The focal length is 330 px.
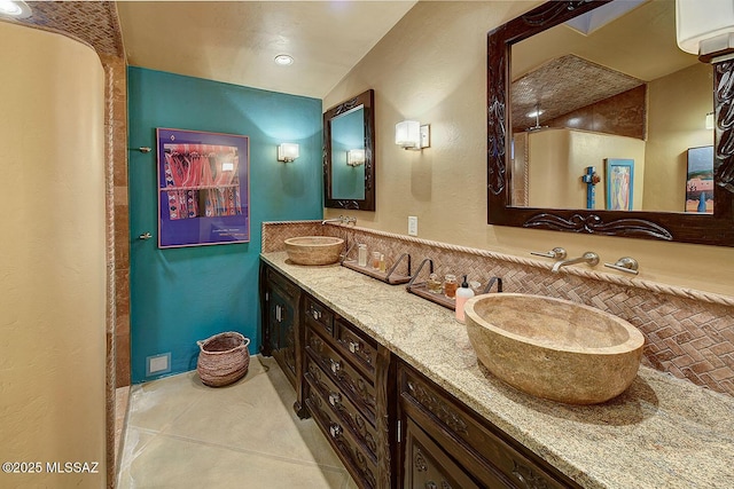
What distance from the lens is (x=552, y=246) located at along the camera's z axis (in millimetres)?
1278

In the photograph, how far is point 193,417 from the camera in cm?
219

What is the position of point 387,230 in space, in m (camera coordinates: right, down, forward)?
(0.14, -0.09, 2.27)

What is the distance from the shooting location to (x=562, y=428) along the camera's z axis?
2.47 ft

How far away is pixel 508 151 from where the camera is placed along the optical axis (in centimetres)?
139

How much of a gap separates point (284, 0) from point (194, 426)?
2.56 m

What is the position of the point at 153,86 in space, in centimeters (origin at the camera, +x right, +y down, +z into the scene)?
(-160, -119, 249)

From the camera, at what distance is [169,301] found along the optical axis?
2648 millimetres

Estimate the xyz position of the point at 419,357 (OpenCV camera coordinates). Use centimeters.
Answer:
(17, 37, 108)

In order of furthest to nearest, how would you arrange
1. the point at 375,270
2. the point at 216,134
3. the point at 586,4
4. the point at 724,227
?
the point at 216,134
the point at 375,270
the point at 586,4
the point at 724,227

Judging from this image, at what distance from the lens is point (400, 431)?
123 cm

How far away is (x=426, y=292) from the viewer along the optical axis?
172cm

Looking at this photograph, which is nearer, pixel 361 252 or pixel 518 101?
pixel 518 101

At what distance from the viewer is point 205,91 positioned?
8.78 feet

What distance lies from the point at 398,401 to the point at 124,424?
195 cm

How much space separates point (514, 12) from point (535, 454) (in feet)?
5.13

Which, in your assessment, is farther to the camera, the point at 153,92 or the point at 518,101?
the point at 153,92

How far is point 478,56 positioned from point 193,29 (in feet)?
5.61

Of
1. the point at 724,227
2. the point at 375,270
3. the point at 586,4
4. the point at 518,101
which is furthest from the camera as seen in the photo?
the point at 375,270

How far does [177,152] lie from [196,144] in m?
0.15

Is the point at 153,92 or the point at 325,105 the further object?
the point at 325,105

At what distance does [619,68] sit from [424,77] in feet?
3.22

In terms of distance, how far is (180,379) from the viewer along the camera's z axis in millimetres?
2635
